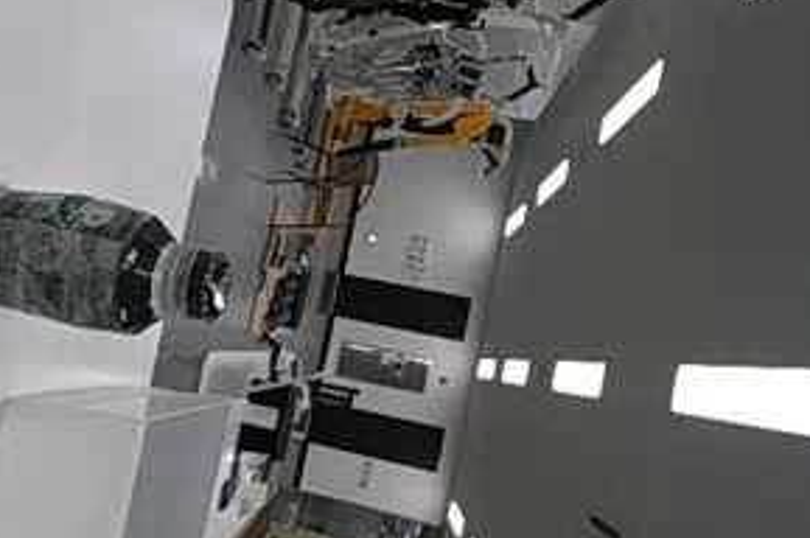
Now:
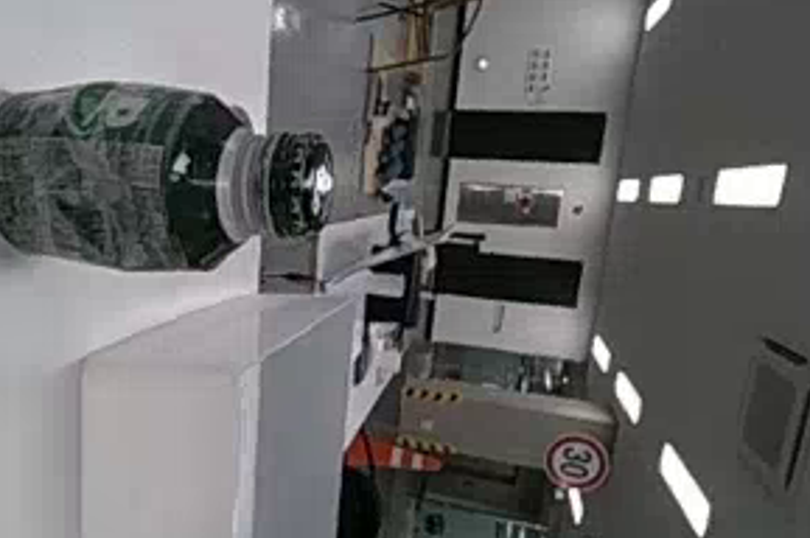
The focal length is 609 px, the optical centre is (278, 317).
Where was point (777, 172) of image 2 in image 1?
[599, 368]
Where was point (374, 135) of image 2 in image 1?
[267, 284]
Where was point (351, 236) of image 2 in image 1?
[235, 366]
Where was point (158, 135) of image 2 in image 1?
[120, 235]
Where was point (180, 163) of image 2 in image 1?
[131, 256]
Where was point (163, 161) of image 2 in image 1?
[121, 252]
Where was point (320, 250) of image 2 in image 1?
[205, 373]
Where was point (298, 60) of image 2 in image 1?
[211, 203]
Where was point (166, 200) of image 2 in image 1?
[117, 278]
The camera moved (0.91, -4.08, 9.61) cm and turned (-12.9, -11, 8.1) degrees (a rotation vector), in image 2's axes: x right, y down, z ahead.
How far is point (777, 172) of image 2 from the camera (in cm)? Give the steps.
In image 1: (599, 368)
Lens distortion: small
With the camera's turn undone = (599, 368) rotated by (12.9, 11, -8.1) degrees = (769, 165)
Disparity in x = 769 - 777 = -8 px, too small to triangulate
Estimated depth ≈ 395.2 cm
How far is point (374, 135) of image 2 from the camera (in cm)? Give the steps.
In image 1: (267, 284)
Lens distortion: small
With the camera's turn undone = (267, 284) rotated by (12.9, 11, -8.1) degrees = (372, 134)
Disparity in x = 372 - 374 = -2 px, too small to triangulate
Estimated depth ≈ 477.1 cm
